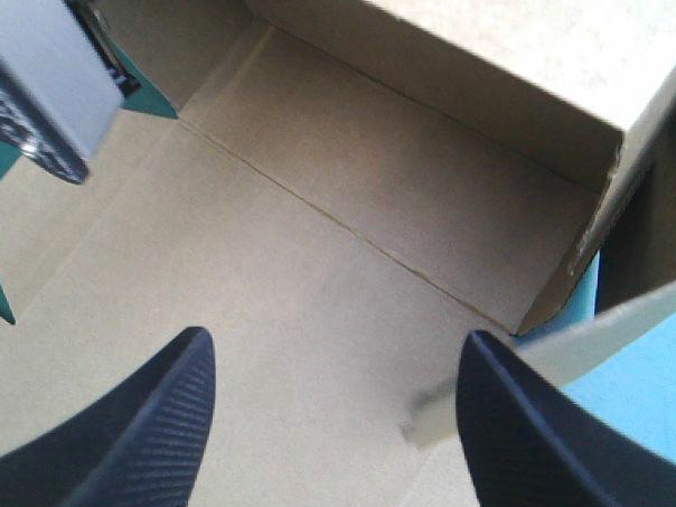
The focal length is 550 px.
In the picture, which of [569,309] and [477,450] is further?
[569,309]

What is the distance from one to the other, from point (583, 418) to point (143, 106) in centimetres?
38.4

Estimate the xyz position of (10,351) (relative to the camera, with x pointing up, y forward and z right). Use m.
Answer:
(-0.066, 0.378, -0.221)

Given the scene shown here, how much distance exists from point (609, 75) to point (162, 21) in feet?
0.984

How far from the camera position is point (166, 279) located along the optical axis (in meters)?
0.370

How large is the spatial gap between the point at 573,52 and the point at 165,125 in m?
0.321

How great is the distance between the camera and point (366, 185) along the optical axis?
14.15 inches

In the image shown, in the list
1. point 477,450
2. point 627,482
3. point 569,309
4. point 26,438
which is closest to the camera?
point 627,482

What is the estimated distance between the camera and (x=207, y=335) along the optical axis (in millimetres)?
115

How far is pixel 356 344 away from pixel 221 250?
0.110 meters

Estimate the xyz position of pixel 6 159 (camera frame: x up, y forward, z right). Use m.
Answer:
(0.071, 0.414, -0.250)

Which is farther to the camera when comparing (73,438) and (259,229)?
(259,229)

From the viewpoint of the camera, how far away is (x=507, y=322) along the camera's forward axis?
0.325 meters

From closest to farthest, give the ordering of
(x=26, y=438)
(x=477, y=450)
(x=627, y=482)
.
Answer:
(x=627, y=482) < (x=477, y=450) < (x=26, y=438)

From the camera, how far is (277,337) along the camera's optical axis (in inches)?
13.69

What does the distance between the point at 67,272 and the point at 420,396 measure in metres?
0.252

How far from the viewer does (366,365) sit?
1.096ft

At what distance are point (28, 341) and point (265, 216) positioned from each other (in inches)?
7.15

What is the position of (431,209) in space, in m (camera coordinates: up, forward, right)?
(0.028, 0.348, 0.059)

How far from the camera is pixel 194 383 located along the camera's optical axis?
106 millimetres

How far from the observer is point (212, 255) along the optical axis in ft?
1.209

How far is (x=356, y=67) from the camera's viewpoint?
1.228 ft

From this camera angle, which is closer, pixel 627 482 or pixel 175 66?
pixel 627 482
